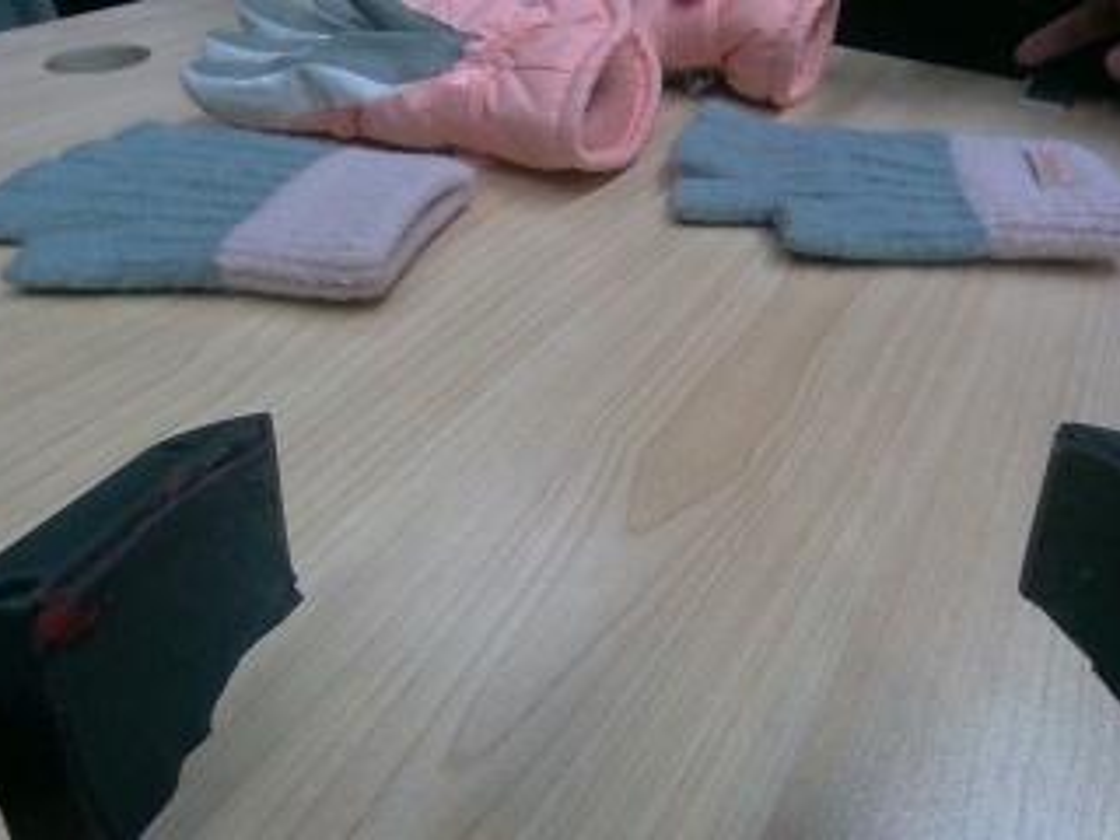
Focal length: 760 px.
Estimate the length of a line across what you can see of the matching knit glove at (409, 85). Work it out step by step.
Real span ≈ 18.8 cm
Opposite edges: (183, 85), (659, 85)
Span in the image = 659 − 183 = 476 px
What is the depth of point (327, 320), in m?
0.217
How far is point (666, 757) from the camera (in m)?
0.124
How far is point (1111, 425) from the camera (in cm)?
18.9
